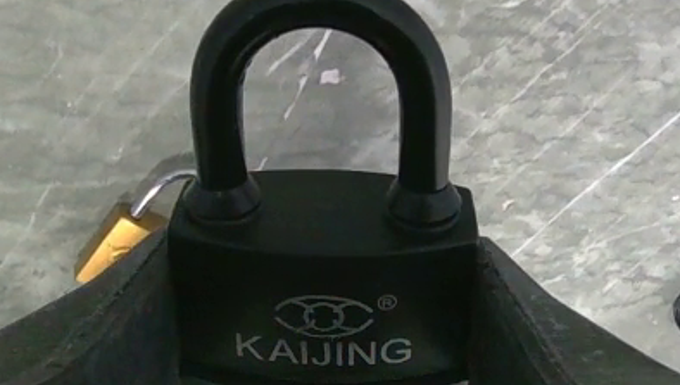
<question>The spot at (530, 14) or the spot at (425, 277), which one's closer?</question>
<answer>the spot at (425, 277)</answer>
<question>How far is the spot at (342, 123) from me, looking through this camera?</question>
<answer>approximately 0.269m</answer>
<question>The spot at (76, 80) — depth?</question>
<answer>approximately 0.228m</answer>
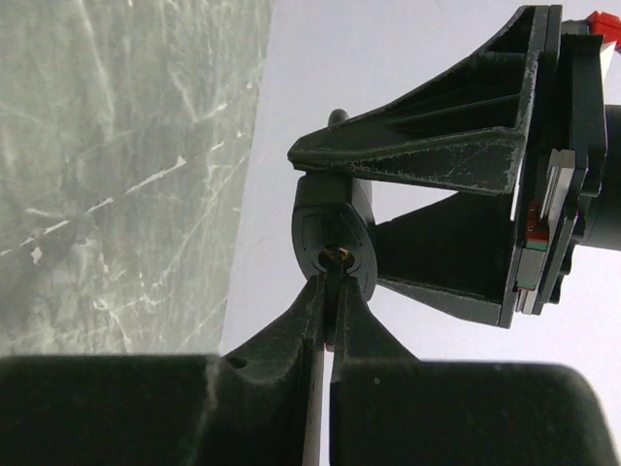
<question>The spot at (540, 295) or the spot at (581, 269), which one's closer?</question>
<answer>the spot at (540, 295)</answer>
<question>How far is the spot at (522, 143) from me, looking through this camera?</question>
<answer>approximately 0.112m</answer>
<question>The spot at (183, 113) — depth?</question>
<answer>approximately 0.321m</answer>
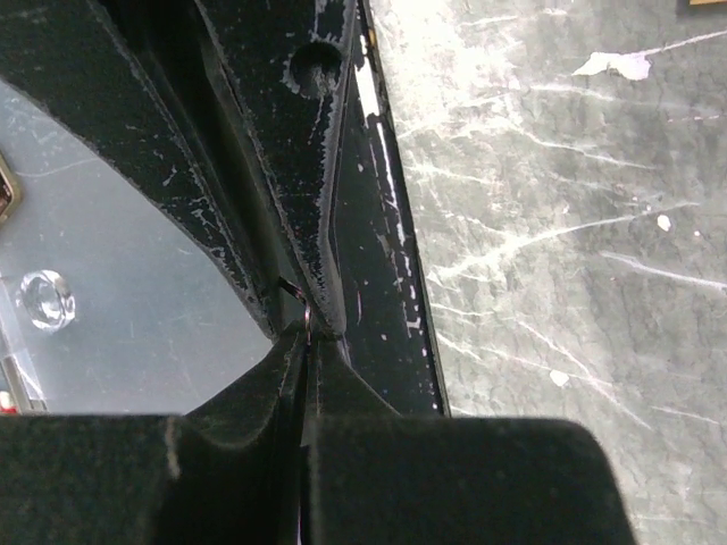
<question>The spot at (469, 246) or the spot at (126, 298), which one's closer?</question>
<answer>the spot at (469, 246)</answer>
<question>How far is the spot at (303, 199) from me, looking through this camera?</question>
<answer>approximately 0.088m</answer>
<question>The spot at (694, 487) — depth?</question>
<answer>approximately 0.293m</answer>
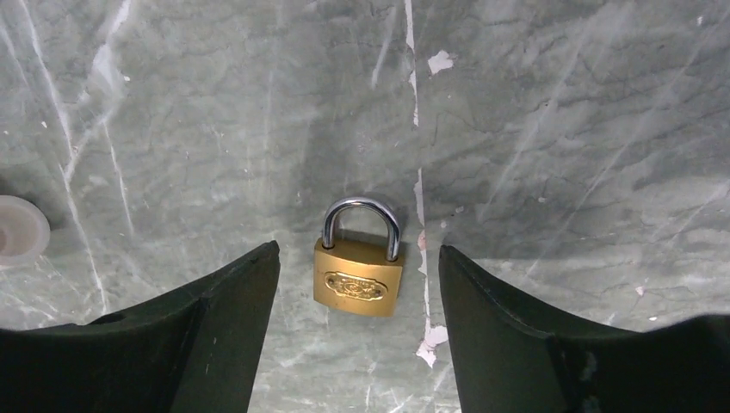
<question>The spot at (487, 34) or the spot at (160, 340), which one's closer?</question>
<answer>the spot at (160, 340)</answer>
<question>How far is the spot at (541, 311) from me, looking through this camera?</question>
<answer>approximately 0.081m</answer>
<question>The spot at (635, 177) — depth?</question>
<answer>approximately 0.122m</answer>
